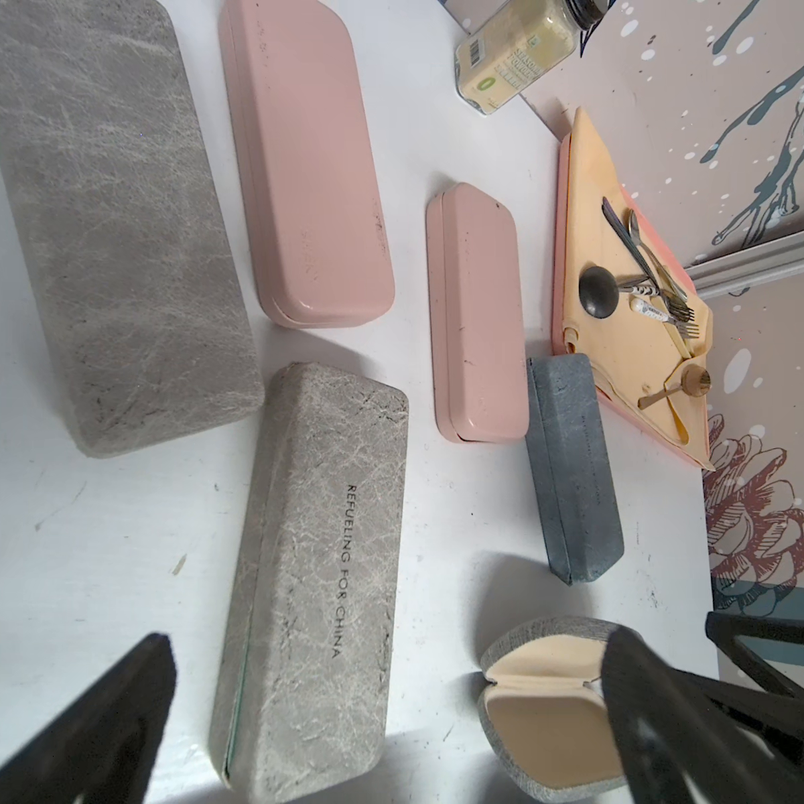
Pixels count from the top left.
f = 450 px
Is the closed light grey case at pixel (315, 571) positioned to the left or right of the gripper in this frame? left
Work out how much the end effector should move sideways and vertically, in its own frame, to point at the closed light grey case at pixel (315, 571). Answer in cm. left 2.9 centimetres, then down 5.7 centimetres
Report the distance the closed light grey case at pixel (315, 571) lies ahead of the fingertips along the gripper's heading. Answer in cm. ~7.3 centimetres
